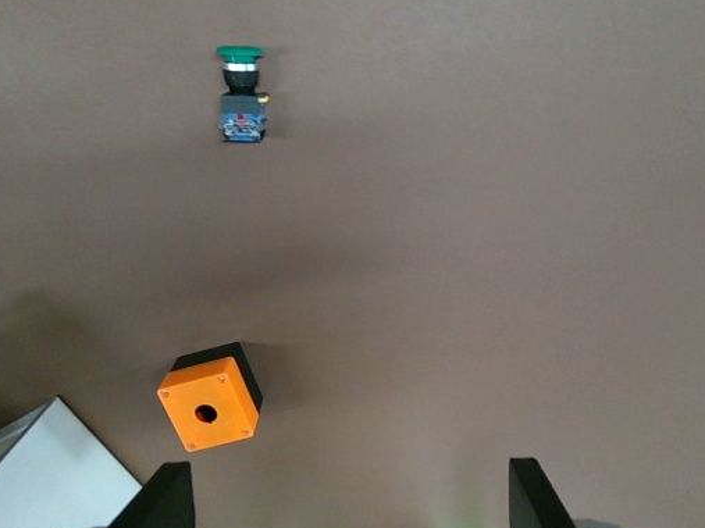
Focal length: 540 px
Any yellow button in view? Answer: No
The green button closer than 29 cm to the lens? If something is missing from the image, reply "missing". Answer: No
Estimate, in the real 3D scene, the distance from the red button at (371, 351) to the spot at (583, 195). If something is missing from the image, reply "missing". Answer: missing
